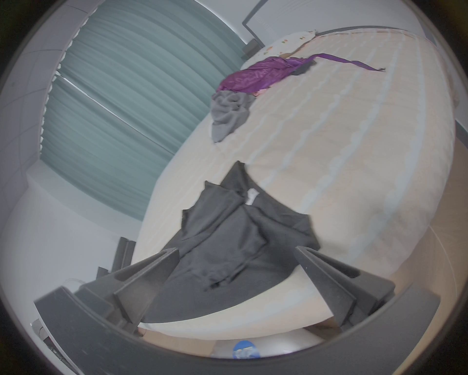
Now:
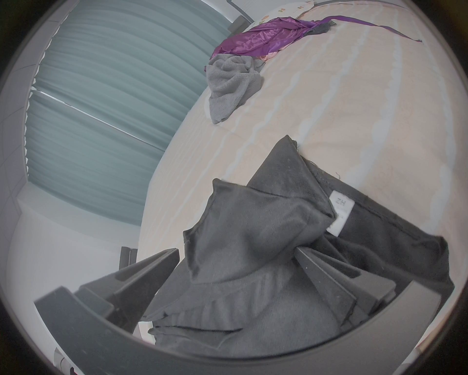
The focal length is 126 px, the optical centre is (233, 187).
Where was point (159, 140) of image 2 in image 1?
[170, 144]
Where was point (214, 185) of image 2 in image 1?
[205, 185]
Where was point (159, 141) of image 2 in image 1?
[169, 145]
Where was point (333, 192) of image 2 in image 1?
[251, 189]
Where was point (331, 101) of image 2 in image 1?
[272, 140]
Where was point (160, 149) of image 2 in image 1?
[170, 152]
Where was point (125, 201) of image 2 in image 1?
[131, 195]
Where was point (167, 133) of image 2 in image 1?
[178, 139]
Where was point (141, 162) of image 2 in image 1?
[151, 161]
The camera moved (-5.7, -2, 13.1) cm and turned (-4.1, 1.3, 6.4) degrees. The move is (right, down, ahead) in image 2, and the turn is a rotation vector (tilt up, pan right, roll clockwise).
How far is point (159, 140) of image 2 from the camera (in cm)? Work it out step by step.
In image 1: (170, 144)
Lens distortion: too large to triangulate
Estimated depth ≈ 127.3 cm
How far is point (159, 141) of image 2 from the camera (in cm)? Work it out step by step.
In image 1: (169, 145)
Lens distortion: too large to triangulate
Estimated depth ≈ 127.6 cm
